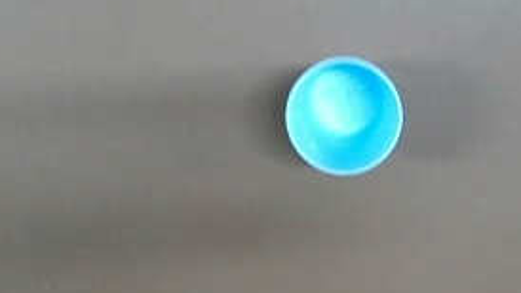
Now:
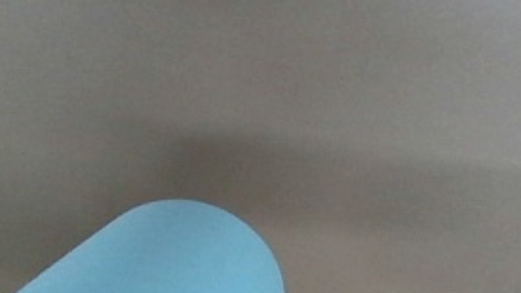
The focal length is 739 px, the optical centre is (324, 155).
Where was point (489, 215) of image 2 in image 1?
[408, 91]
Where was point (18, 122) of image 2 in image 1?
[152, 88]
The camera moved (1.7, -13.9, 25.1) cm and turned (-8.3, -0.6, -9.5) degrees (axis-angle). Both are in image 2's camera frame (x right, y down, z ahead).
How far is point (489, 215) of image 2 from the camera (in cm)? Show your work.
Same point in image 1: (408, 91)
Lens distortion: small
Corrected for the turn = (408, 91) rotated by (8.3, 0.6, 9.5) degrees = (436, -3)
Parallax in y = -3 - 215 = -218 px
Pixels from centre = -3 - 155 = -158 px
Depth = (focal length * move down - pixels from centre * move ahead) / parallax = (739 * (-13.9) - (-158) * 25.1) / (-218) = (-10272.1 - (-3965.8)) / (-218) = -6306.3 / (-218) = 28.9 cm
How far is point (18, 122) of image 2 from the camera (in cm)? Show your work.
Same point in image 1: (152, 88)
Lens distortion: small
Corrected for the turn = (152, 88) rotated by (8.3, 0.6, 9.5) degrees = (178, -49)
Parallax in y = -49 - 122 = -171 px
Pixels from centre = -49 - 155 = -204 px
Depth = (focal length * move down - pixels from centre * move ahead) / parallax = (739 * (-13.9) - (-204) * 25.1) / (-171) = (-10272.1 - (-5120.4)) / (-171) = -5151.7 / (-171) = 30.1 cm
